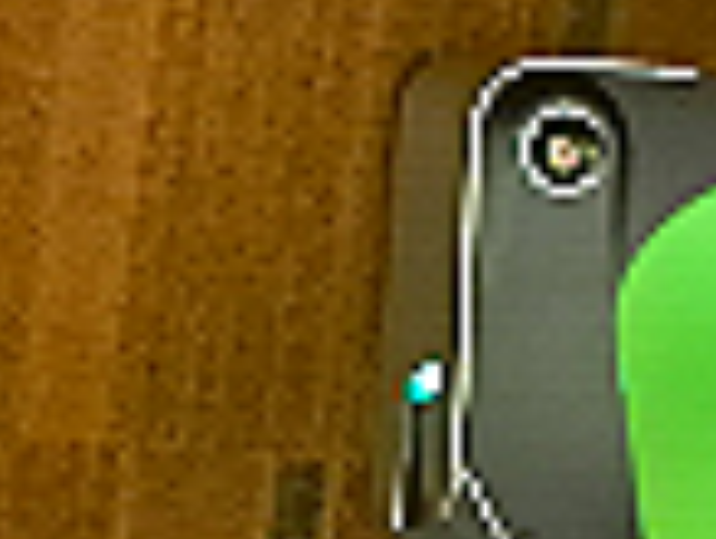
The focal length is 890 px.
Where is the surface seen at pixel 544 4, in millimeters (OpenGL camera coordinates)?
(170, 241, -802)

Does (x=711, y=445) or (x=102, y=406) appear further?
(x=102, y=406)

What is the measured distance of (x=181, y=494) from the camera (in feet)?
2.654

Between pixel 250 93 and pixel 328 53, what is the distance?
0.244ft

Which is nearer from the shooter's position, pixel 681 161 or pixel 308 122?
pixel 681 161

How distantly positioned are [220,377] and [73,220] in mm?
175

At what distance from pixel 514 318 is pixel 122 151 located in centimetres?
40.3

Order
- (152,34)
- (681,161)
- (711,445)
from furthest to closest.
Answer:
(152,34)
(681,161)
(711,445)

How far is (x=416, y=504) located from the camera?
57.8cm

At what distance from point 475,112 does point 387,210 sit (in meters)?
0.293

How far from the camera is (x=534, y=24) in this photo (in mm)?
803

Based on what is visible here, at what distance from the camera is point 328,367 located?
81.3cm

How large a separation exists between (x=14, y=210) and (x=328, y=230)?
24.6 centimetres

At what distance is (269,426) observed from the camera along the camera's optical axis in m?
0.812

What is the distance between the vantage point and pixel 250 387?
0.807 m

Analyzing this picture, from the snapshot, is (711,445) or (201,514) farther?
(201,514)

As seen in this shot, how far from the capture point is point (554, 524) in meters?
0.513

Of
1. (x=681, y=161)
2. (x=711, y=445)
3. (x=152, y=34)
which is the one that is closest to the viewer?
(x=711, y=445)

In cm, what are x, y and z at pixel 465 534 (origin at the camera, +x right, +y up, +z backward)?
(6.4, -15.8, -52.0)

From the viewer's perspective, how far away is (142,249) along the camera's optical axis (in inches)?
30.97

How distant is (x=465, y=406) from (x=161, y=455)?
38.1cm

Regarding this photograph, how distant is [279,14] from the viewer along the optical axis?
2.557ft

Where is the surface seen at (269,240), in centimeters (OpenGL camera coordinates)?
(-7.3, 2.5, -79.6)
